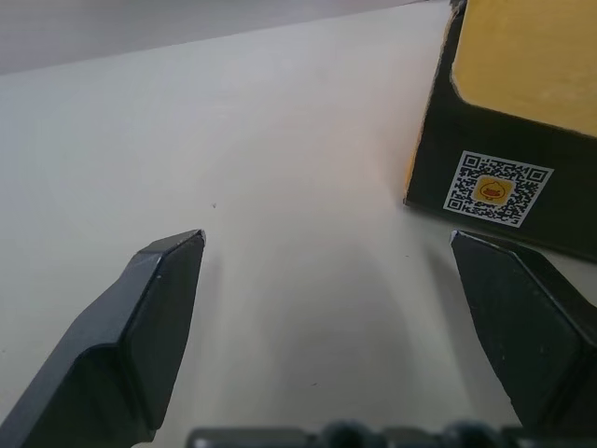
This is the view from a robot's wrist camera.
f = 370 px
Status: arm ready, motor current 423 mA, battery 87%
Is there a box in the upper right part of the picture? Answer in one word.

Yes

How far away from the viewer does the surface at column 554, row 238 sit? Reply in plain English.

Around 0.113 m.

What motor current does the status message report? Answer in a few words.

423 mA

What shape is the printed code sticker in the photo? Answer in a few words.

Roughly square

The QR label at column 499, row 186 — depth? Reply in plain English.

Approximately 0.107 m.

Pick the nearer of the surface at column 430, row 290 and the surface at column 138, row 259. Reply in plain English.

Pretty sure it's the surface at column 138, row 259.

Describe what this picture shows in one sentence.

Two dark gripper fingers reach over a plain pale surface, with a black and yellow box bearing a QR code at the upper right.

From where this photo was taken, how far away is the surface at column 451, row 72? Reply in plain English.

Around 0.094 m.

